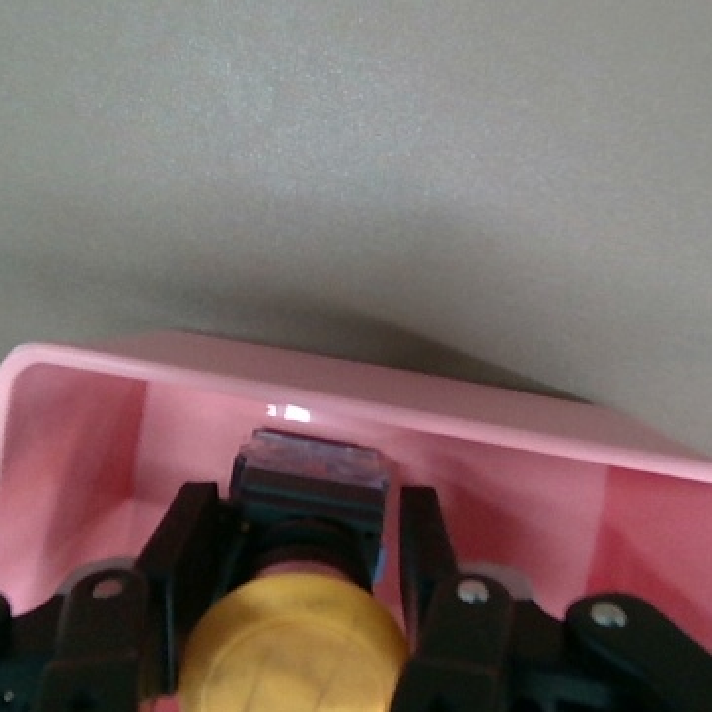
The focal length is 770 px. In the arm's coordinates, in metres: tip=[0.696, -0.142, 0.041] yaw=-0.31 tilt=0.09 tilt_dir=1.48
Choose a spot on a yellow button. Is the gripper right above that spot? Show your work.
Yellow button: at (294, 645)
Spot straight below the gripper: (313, 531)
Error right in the image: about 0.001 m
Error up in the image: about 0.003 m
Image right, in the arm's axes = (cos(yaw), sin(yaw)) = (cos(-0.31), sin(-0.31)) = (0.952, -0.305)
Image up, in the arm's axes = (-sin(yaw), cos(yaw)) = (0.305, 0.952)
Move = error right * image right + error up * image up = 0.001 * (0.952, -0.305) + 0.003 * (0.305, 0.952) = (0.002, 0.003) m
Goal = tip + move = (0.696, -0.142) + (0.002, 0.003) = (0.698, -0.139) m
Length of the move = sqrt(0.002^2 + 0.003^2) = 0.004 m
Lined up (within 0.02 m)? 0.004 < 0.02, so yes
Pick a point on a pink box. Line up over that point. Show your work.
Pink box: at (567, 492)
Spot straight below the gripper: (313, 531)
Error right in the image: about 0.065 m
Error up in the image: about -0.006 m (as if seen from straight overhead; perspective puts the point's pixel above the landing spot)
Image right, in the arm's axes = (cos(yaw), sin(yaw)) = (cos(-0.31), sin(-0.31)) = (0.952, -0.305)
Image up, in the arm's axes = (-sin(yaw), cos(yaw)) = (0.305, 0.952)
Move = error right * image right + error up * image up = 0.065 * (0.952, -0.305) + (-0.006) * (0.305, 0.952) = (0.060, -0.026) m
Goal = tip + move = (0.696, -0.142) + (0.060, -0.026) = (0.756, -0.168) m
Length of the move = sqrt(0.060^2 + (-0.026)^2) = 0.065 m
Lined up before the move (within 0.02 m)? 0.065 >= 0.02, so no
